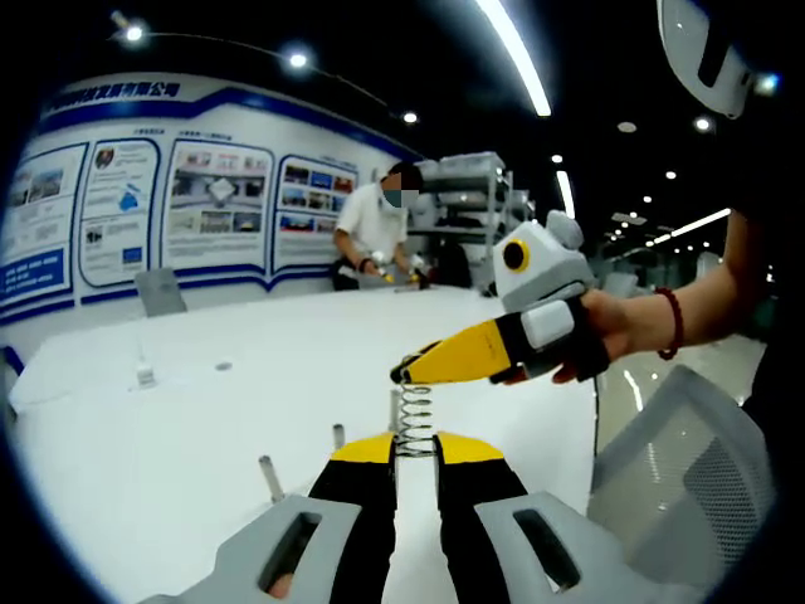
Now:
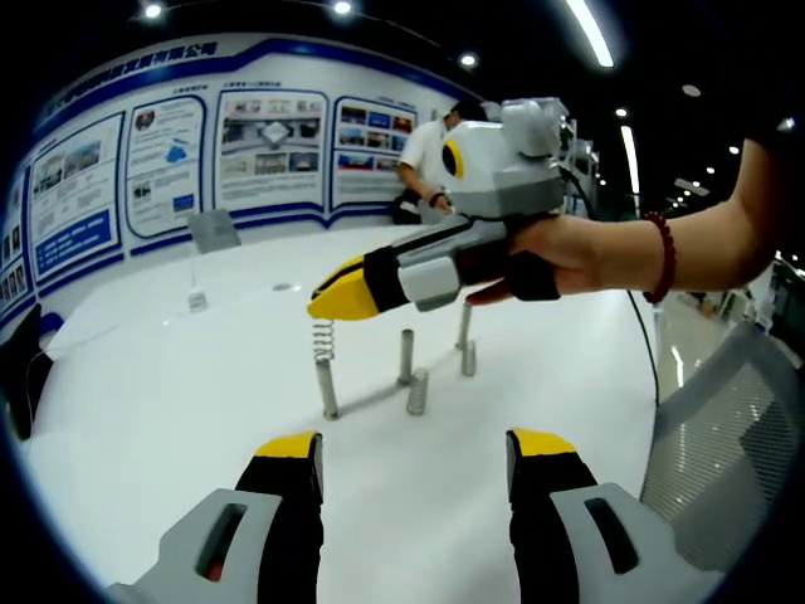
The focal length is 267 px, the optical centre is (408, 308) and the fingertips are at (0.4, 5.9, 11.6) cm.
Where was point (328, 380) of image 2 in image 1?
[272, 474]
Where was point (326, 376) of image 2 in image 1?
[270, 471]
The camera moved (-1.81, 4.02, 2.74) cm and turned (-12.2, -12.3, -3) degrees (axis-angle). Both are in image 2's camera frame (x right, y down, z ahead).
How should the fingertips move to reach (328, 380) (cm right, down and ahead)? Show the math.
Match in image 1: (272, 474)
Lens distortion: too large to triangulate
Depth ≈ 19.3 cm
Right of the camera ≈ -6.1 cm
Down from the camera ≈ 5.5 cm
From the fingertips = (right, down, depth) - fingertips = (-6.1, 5.5, 19.3) - (0.4, 5.9, 11.6) = (-6.5, -0.4, 7.7) cm
Between the fingers? no
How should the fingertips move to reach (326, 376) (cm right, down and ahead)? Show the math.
Match in image 1: (270, 471)
Lens distortion: too large to triangulate
Depth ≈ 19.0 cm
Right of the camera ≈ -6.2 cm
Down from the camera ≈ 5.2 cm
From the fingertips = (right, down, depth) - fingertips = (-6.2, 5.2, 19.0) - (0.4, 5.9, 11.6) = (-6.6, -0.7, 7.4) cm
Between the fingers? no
